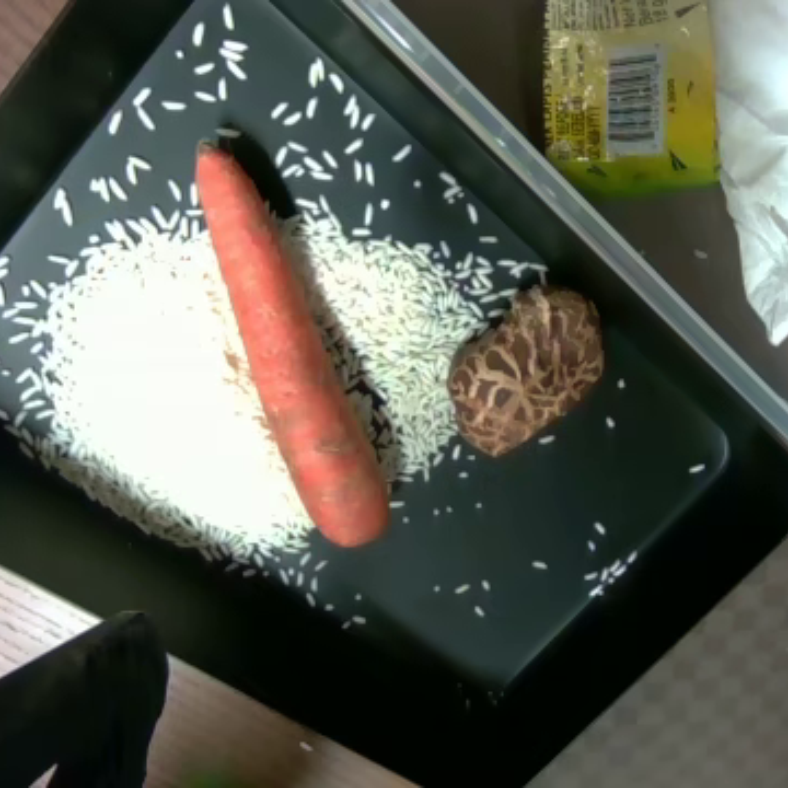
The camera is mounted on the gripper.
[request] Find the rice in the image. Is the yellow-green wrapper to the right or left of it?
[reply] right
[request] Is the carrot under 4.2cm wide? Yes or no?
[reply] yes
[request] in the photo, does the yellow-green wrapper have to go down or up to get to the rice?
[reply] down
[request] is the carrot left or right of the rice in this picture?
[reply] right
